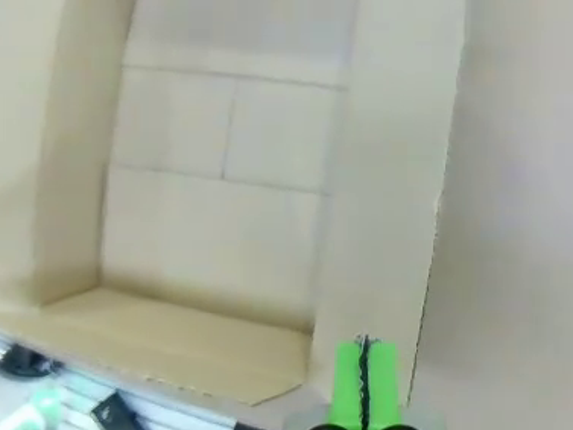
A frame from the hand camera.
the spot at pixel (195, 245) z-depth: 0.50 m
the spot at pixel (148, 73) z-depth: 0.51 m
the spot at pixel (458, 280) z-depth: 0.44 m
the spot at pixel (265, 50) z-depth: 0.47 m
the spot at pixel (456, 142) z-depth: 0.43 m
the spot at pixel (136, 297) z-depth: 0.52 m
